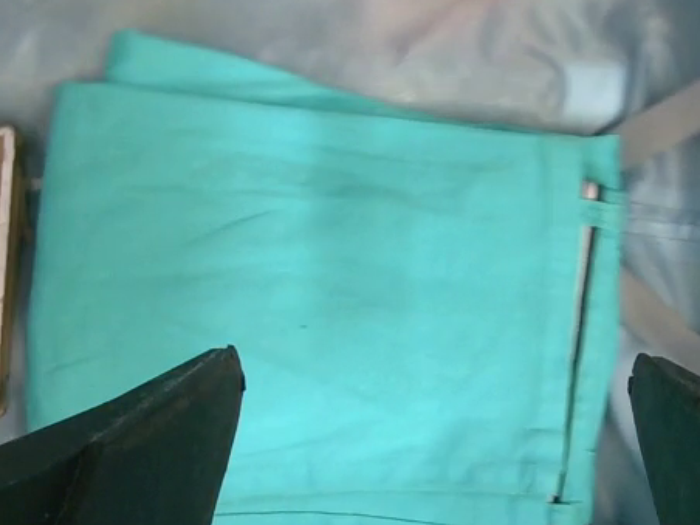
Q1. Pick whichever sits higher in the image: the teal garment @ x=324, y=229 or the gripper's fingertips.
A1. the teal garment @ x=324, y=229

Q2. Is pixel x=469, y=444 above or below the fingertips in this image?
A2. below

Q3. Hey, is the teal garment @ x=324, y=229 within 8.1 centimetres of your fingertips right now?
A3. nope

